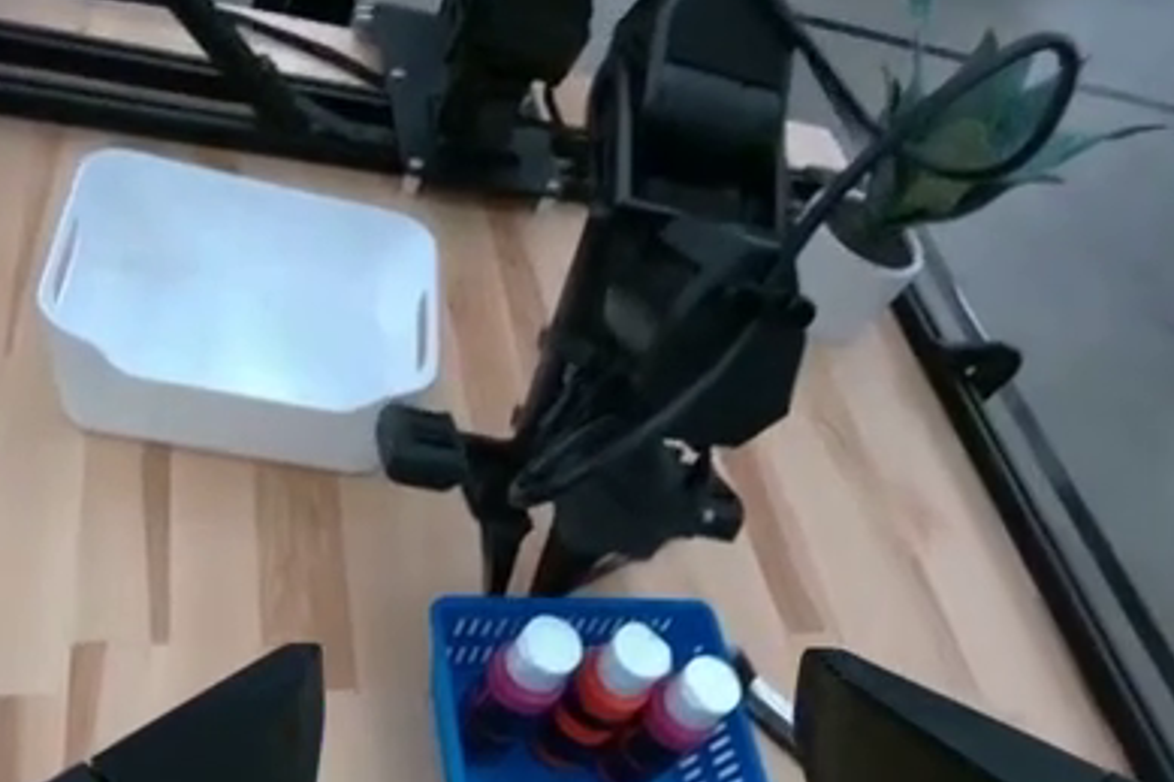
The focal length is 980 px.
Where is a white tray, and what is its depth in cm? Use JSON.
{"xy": [233, 291], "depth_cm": 57.5}
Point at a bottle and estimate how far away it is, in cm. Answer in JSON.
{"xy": [629, 662], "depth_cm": 41.8}
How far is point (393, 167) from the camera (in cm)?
71.4
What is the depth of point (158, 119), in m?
0.657
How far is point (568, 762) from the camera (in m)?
0.477
